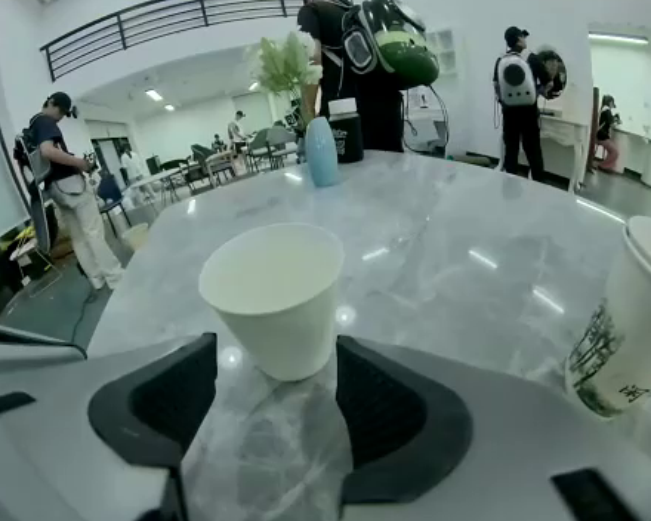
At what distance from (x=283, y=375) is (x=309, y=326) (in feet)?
0.165

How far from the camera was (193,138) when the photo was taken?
4.070 m

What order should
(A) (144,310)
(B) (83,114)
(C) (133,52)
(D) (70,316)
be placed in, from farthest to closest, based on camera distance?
(B) (83,114) > (C) (133,52) > (D) (70,316) > (A) (144,310)

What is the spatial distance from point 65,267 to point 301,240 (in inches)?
137.01

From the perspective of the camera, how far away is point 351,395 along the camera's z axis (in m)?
0.089

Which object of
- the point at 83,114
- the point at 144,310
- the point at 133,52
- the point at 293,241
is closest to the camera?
the point at 293,241

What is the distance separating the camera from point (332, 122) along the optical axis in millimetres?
495

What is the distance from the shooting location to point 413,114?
10.018ft

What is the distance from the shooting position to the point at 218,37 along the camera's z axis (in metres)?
2.325

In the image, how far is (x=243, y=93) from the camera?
161.39 inches

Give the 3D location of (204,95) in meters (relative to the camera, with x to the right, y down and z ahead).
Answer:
(-2.585, -3.747, 3.725)

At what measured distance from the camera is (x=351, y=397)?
0.089 m

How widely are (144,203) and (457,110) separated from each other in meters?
5.323

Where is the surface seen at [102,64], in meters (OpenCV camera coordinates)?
(-3.474, -3.191, 1.626)

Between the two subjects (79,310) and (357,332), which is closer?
(357,332)

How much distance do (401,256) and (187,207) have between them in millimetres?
441

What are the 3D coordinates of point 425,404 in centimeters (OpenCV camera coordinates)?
(3.0, 4.1, 6.0)

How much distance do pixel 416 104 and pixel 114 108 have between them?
243.88 inches

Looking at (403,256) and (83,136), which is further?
(83,136)

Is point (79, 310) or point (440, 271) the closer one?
point (440, 271)

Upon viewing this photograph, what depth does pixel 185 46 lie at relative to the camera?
216.7cm

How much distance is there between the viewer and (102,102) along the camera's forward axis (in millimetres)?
2343

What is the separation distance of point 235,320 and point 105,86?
4.939 metres
